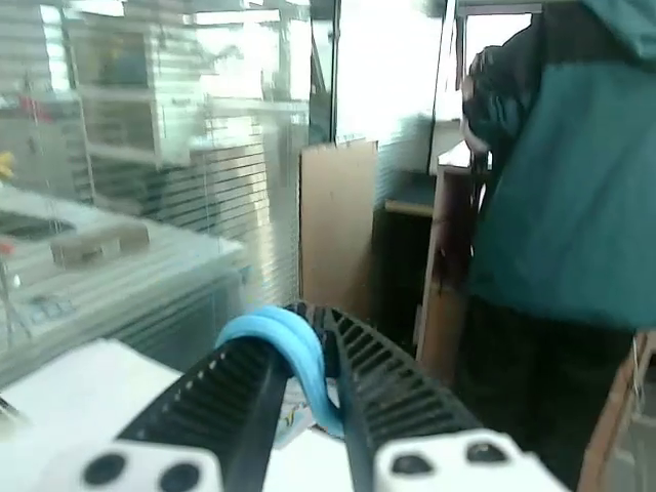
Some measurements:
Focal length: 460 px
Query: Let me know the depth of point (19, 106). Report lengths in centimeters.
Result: 64.7 cm.
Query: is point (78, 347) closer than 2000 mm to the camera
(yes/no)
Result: Yes.
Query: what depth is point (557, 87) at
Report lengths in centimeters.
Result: 86.0 cm.
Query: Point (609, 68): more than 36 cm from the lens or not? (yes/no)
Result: Yes.
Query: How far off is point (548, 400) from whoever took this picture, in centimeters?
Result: 102.2 cm.
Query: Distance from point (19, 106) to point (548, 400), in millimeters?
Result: 1120 mm.
